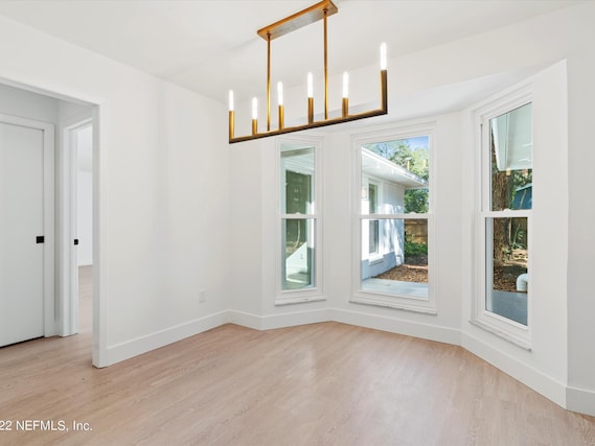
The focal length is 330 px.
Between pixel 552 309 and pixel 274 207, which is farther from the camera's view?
pixel 274 207

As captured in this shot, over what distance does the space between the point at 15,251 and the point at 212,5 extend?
10.0 feet

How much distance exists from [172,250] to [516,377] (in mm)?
3127

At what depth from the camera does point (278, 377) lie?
8.24 ft

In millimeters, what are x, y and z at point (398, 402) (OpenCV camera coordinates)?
(667, 1179, 2138)

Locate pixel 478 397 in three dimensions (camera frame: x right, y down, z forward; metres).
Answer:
(1.22, 1.18, 2.19)

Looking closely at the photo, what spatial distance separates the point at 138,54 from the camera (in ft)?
8.91

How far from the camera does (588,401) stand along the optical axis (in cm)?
196

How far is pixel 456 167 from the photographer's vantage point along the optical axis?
3.13 meters

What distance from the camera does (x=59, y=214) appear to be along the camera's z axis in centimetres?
358

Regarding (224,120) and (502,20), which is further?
(224,120)

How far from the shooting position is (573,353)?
6.61 ft

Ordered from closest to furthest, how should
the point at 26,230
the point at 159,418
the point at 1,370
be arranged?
the point at 159,418 → the point at 1,370 → the point at 26,230

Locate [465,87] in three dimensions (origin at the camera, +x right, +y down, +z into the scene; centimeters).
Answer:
(131, -106, 252)

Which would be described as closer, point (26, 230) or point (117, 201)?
point (117, 201)

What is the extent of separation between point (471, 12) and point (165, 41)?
2150 millimetres

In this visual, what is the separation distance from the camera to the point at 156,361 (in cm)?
283

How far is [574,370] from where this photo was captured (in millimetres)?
2011

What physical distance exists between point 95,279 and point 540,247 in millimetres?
3407

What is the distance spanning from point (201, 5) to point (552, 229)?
8.89 feet

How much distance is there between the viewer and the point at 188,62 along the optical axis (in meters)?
2.83

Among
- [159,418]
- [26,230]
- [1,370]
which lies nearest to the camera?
[159,418]

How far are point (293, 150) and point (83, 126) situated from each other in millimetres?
2212
